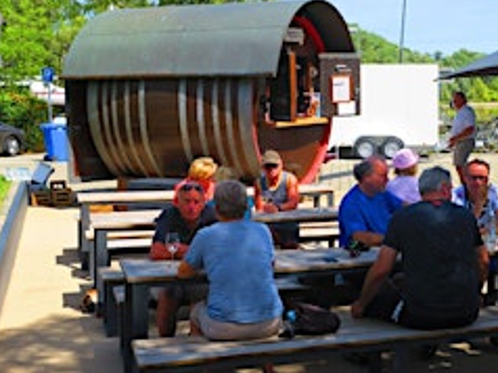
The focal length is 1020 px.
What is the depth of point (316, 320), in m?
5.191
